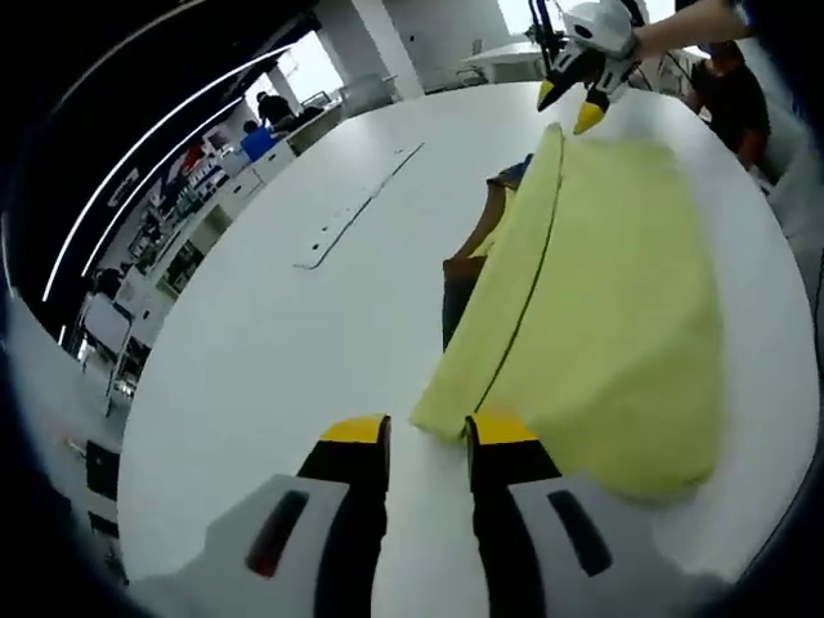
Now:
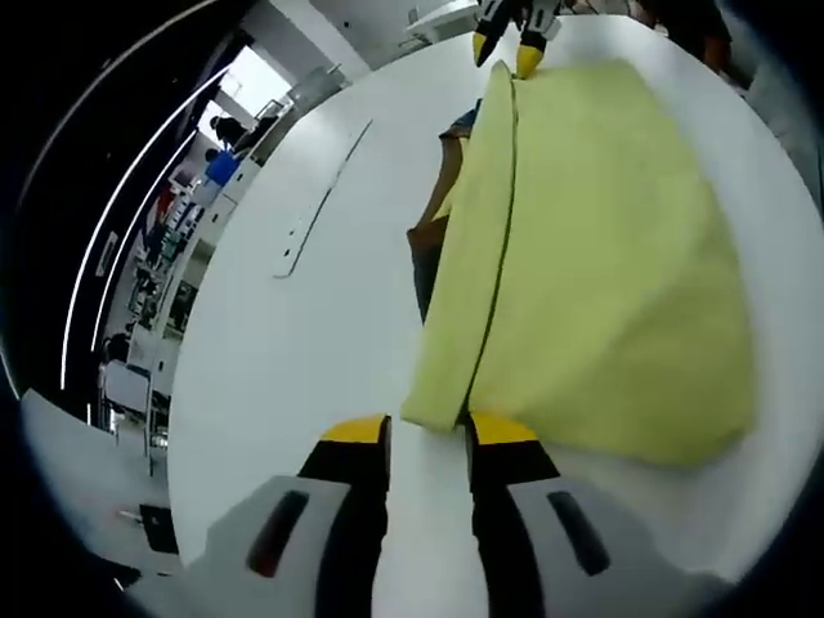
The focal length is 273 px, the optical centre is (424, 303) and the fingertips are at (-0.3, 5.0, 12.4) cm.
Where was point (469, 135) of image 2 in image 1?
[515, 188]
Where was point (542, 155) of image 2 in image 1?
[576, 222]
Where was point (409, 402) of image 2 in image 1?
[419, 409]
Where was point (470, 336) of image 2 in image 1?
[486, 363]
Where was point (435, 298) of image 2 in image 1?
[461, 325]
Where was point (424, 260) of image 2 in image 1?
[455, 290]
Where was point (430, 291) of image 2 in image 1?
[457, 319]
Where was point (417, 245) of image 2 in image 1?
[451, 274]
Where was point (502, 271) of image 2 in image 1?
[525, 313]
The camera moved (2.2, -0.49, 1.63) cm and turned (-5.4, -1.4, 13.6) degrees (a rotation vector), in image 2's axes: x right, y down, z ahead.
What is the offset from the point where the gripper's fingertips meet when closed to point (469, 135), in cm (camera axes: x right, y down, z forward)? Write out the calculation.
Match in image 1: (515, 188)
Lens distortion: too large to triangulate
Depth by eye ~ 20.5 cm
Right of the camera ~ 3.9 cm
Down from the camera ~ -14.7 cm
Offset = (right, down, depth) - fingertips = (3.9, -14.7, 20.5) - (-0.3, 5.0, 12.4) = (4.2, -19.7, 8.1) cm
Is that point where the fingertips would close? no
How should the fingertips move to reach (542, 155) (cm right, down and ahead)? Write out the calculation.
Match in image 1: (576, 222)
Lens distortion: too large to triangulate
Depth by eye ~ 15.4 cm
Right of the camera ~ 8.1 cm
Down from the camera ~ -10.1 cm
Offset = (right, down, depth) - fingertips = (8.1, -10.1, 15.4) - (-0.3, 5.0, 12.4) = (8.4, -15.1, 3.0) cm
Is that point where the fingertips would close? no
